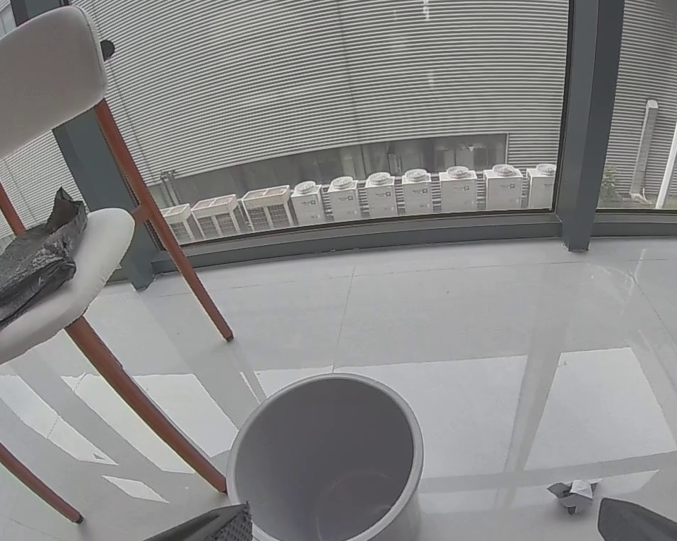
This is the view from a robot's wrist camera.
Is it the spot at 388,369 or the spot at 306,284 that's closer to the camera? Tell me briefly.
Closer: the spot at 388,369

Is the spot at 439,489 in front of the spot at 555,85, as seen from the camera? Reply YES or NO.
YES

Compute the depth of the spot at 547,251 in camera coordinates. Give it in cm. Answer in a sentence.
The spot at 547,251 sits about 96.2 centimetres away.

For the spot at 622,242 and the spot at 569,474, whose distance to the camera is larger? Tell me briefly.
Farther: the spot at 622,242

